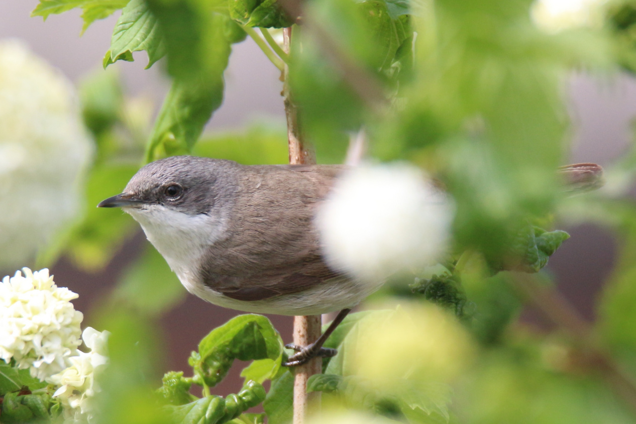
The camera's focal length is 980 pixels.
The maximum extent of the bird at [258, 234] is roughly thirteen centimetres.
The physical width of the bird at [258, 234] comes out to five centimetres.
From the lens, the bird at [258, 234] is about twenty-six centimetres away.
